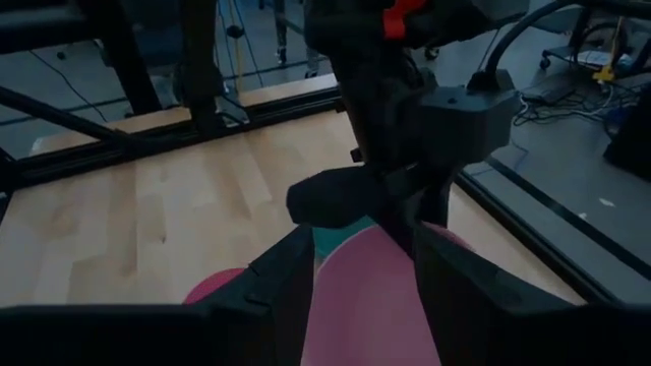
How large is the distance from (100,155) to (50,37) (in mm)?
389

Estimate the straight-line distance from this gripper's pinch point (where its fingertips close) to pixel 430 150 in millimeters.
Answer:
139

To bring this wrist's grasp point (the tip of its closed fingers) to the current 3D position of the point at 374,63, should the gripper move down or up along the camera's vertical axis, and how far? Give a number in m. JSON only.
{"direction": "up", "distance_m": 0.097}

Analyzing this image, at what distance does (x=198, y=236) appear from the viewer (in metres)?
0.508

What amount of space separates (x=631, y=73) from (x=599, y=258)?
5.286 feet

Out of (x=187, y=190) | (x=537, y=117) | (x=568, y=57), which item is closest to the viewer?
(x=187, y=190)

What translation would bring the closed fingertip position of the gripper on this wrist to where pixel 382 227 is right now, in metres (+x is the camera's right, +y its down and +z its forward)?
(0.034, 0.018, 0.164)

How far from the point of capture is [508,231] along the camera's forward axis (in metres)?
0.497

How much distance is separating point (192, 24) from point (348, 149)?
342 millimetres

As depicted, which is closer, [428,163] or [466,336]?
[466,336]

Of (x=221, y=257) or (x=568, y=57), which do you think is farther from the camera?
(x=568, y=57)

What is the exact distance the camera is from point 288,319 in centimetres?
7.3

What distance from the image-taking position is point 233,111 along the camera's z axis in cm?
72.3

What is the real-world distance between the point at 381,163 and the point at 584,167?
1.927 metres

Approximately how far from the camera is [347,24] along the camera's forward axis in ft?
0.700

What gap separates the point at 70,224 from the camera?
0.536 m

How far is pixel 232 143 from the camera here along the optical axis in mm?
697

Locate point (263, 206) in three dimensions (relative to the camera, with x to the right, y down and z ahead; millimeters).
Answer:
(-107, 39, 551)

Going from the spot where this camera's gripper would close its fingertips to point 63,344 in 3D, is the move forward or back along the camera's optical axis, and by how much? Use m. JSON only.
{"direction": "back", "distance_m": 0.072}

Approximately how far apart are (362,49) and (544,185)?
171.3 cm

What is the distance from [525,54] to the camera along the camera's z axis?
2.801 m

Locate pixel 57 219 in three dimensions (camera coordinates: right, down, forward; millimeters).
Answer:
(-451, 60, 547)

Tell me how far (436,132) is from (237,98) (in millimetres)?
634

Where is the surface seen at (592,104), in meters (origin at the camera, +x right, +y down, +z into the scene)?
(1.707, -0.511, 2.130)

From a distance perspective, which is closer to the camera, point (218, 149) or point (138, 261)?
point (138, 261)

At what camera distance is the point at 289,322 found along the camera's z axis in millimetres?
74

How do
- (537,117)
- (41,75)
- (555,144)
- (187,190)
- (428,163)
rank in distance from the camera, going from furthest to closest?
1. (41,75)
2. (537,117)
3. (555,144)
4. (187,190)
5. (428,163)
